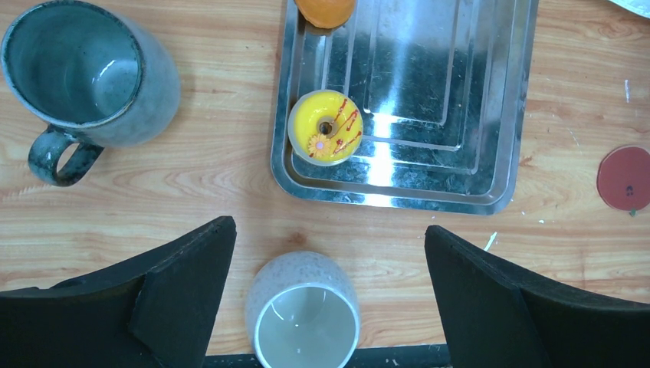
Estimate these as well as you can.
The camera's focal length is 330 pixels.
**What is the vector from the point where the gripper's fingertips close together to the red disc? Camera axes: x right, y down, z forward. Unit: centimeters.**
(35.1, -3.7, 24.0)

**Where is the mug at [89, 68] located with respect to the camera? Answer as x, y, z in centimeters, with axes x right, y down, z forward.**
(-20.1, -9.9, 27.2)

